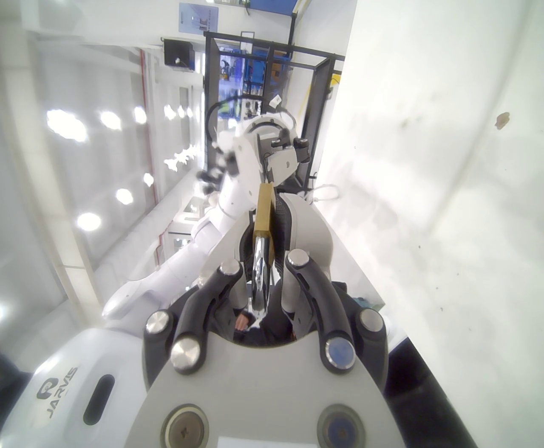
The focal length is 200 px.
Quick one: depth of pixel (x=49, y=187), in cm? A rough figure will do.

about 295 centimetres

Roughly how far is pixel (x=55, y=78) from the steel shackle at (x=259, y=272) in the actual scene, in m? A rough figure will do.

about 4.62 metres

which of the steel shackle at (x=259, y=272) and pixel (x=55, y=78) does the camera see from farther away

pixel (x=55, y=78)

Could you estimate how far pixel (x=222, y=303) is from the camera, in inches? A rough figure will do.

about 3 inches

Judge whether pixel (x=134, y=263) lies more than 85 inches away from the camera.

yes

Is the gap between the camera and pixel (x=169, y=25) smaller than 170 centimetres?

no

